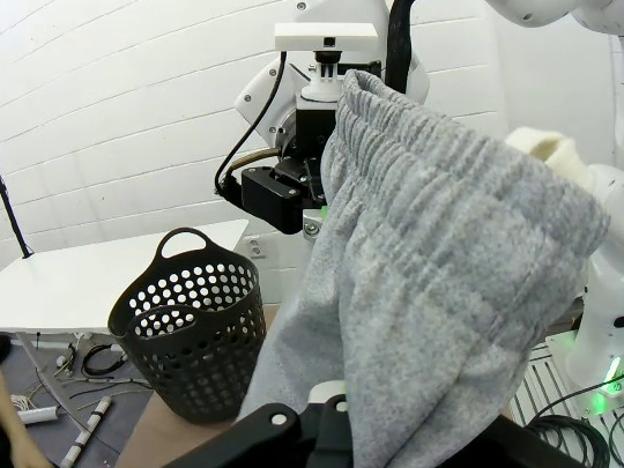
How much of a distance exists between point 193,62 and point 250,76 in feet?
0.873

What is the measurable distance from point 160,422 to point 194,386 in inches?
5.70

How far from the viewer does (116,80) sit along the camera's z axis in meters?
1.714

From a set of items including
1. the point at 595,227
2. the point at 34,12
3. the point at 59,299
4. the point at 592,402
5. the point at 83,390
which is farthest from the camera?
the point at 83,390

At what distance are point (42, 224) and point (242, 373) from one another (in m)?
2.089

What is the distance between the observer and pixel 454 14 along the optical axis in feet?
4.978

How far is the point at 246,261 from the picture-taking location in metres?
0.640

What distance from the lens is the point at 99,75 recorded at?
1712mm

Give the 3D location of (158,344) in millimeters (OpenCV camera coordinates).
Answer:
(-193, 141, 493)

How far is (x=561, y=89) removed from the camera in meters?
1.520

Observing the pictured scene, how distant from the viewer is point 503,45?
1.493 meters

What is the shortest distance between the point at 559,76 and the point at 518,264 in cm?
189.0

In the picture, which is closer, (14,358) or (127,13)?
(127,13)

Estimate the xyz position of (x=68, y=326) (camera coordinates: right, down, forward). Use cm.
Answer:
(-65.5, 25.4, 97.9)

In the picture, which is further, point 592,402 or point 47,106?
point 47,106

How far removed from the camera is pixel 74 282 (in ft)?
4.015

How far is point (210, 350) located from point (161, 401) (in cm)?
23.0

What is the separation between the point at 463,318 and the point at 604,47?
6.637ft

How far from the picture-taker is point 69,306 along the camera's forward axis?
107.6 centimetres

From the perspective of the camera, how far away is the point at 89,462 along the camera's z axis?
1.518 meters

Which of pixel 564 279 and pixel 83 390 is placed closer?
pixel 564 279

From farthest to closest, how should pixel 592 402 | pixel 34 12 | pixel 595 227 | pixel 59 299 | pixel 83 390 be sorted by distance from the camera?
pixel 83 390, pixel 34 12, pixel 59 299, pixel 592 402, pixel 595 227

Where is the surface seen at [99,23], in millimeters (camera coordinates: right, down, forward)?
(-992, -984, 1610)
